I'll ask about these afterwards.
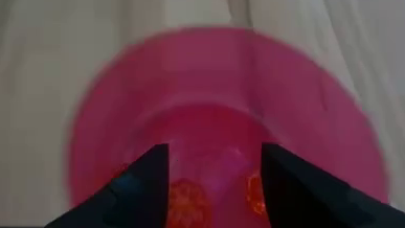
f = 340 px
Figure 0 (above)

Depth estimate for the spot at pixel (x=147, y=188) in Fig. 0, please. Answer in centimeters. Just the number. 7.5
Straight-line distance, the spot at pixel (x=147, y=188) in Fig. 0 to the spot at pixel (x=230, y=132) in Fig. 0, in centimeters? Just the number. 10.8
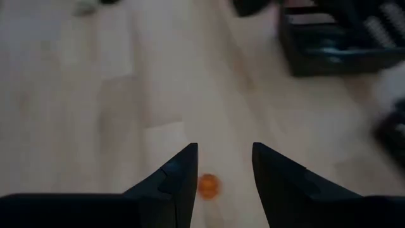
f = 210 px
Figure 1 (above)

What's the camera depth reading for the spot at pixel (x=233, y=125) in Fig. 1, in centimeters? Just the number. 22.7
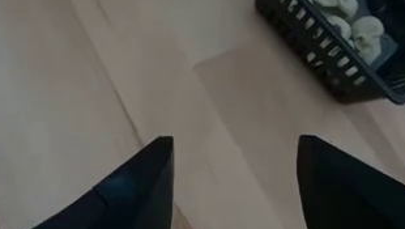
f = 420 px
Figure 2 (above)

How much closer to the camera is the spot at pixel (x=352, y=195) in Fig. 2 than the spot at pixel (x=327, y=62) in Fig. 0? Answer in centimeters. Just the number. 14.4
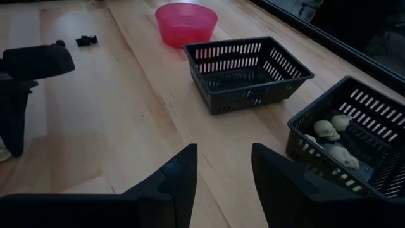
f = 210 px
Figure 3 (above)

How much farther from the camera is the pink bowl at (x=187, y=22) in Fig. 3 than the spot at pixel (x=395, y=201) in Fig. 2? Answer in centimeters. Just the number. 36.6
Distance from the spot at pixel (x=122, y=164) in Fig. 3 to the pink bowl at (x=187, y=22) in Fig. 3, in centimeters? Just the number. 33.3
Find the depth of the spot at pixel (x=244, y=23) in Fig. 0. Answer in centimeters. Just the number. 22.9
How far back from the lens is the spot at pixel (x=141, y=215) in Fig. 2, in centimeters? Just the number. 7.1
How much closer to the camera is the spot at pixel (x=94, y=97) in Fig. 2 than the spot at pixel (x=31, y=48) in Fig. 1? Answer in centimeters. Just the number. 4.9
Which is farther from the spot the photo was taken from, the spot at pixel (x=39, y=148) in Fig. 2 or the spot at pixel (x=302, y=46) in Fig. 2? spot at pixel (x=302, y=46) in Fig. 2
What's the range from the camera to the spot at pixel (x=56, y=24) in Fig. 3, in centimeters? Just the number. 40.4
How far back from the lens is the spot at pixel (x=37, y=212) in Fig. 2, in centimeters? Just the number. 20.2
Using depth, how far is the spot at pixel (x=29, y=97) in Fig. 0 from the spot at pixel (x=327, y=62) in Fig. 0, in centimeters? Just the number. 18.1
